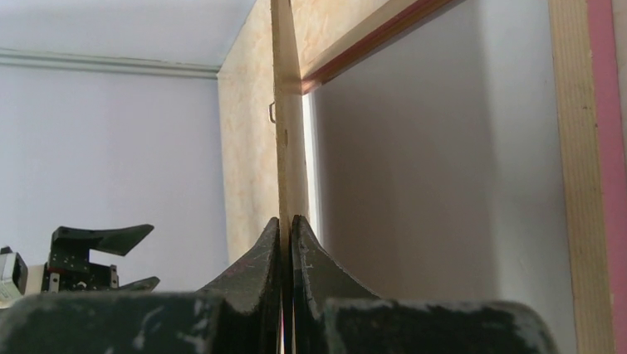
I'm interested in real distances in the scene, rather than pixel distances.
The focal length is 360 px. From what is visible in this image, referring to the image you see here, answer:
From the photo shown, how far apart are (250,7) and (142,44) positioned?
294mm

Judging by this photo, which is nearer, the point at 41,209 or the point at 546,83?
the point at 546,83

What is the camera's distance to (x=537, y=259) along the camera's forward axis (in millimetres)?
199

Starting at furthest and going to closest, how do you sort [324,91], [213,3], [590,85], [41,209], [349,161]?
[41,209] > [213,3] > [324,91] > [349,161] > [590,85]

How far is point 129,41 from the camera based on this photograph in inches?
30.87

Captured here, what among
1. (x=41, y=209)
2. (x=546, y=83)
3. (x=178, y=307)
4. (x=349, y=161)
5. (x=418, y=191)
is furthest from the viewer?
(x=41, y=209)

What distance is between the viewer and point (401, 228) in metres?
0.300

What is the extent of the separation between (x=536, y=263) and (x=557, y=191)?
4.1 centimetres

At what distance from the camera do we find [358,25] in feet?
1.052

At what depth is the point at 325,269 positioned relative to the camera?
0.090 meters

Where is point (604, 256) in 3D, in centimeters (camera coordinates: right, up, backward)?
(13.0, -3.6, -16.4)

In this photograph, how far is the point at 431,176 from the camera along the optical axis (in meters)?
0.268

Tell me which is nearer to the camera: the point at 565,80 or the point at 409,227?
the point at 565,80

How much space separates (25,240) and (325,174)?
0.747 meters

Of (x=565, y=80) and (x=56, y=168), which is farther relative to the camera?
(x=56, y=168)

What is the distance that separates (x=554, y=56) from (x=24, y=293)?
0.577m

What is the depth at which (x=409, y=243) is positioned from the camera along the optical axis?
0.292 meters

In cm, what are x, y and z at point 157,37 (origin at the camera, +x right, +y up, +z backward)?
(-34.4, 30.8, -77.2)

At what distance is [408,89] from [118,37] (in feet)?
2.389

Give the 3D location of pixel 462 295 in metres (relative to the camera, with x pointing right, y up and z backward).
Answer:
(0.101, -0.080, -0.247)

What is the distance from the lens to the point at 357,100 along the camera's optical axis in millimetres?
351

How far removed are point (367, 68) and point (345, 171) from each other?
0.106 metres

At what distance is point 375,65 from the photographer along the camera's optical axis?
0.322 m
